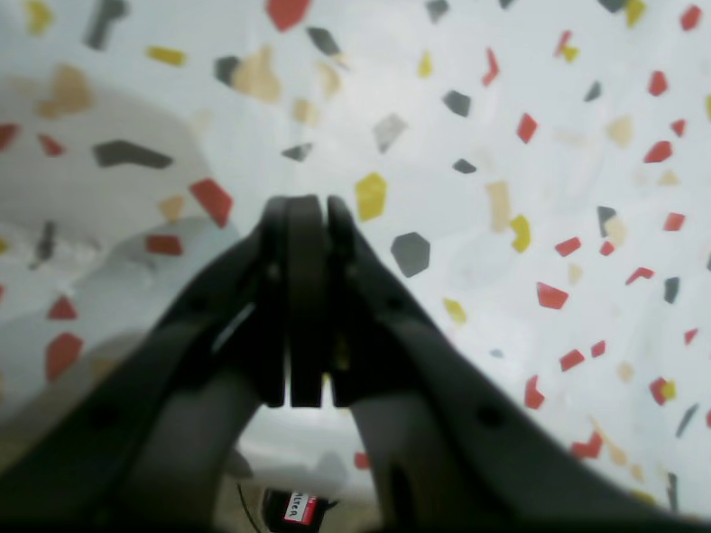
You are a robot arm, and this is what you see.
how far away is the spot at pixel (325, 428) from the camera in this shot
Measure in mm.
148

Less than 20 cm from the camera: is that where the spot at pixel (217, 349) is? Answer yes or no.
yes

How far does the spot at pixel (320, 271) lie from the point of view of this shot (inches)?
3.8

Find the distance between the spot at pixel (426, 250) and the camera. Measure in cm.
16.4

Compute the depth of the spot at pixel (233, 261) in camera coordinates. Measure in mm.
97

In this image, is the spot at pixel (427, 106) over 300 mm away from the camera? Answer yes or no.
no

